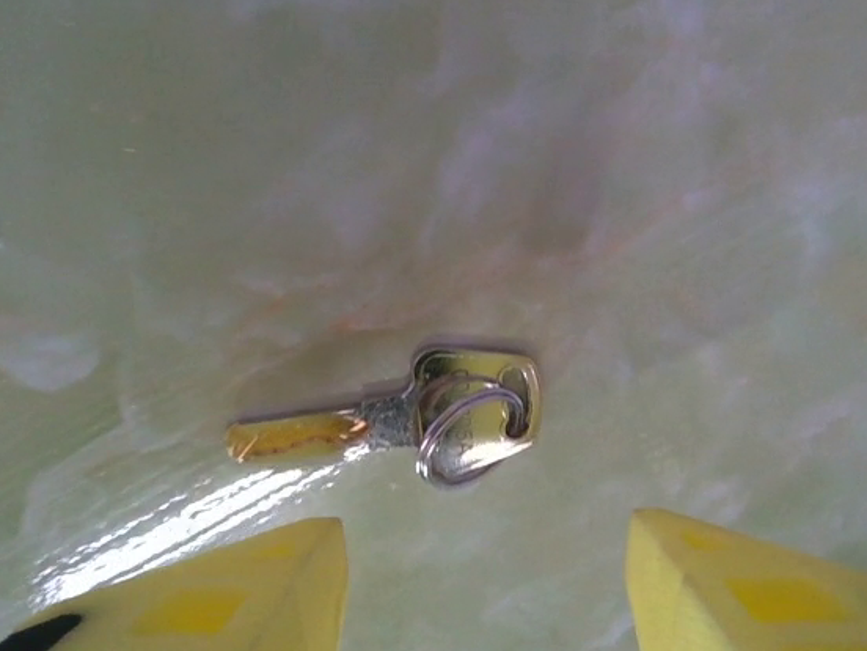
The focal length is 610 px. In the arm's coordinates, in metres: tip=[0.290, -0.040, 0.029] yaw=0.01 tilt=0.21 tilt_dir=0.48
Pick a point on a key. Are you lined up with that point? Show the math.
Key: pixel (385, 420)
Spot straight below the gripper: (464, 465)
Offset right in the image ≈ -0.014 m
Offset up in the image ≈ 0.011 m
Image right, in the arm's axes = (cos(yaw), sin(yaw)) = (cos(0.01), sin(0.01)) = (1.000, 0.010)
Image up, in the arm's axes = (-sin(yaw), cos(yaw)) = (-0.010, 1.000)
Move = offset right · image right + offset up · image up = -0.014 · (1.000, 0.010) + 0.011 · (-0.010, 1.000) = (-0.014, 0.011) m
Target = tip + move = (0.290, -0.040) + (-0.014, 0.011) = (0.276, -0.029) m
Distance to move = √((-0.014)² + 0.011²) = 0.018 m
Lined up (within 0.02 m)? 0.018 < 0.02, so yes
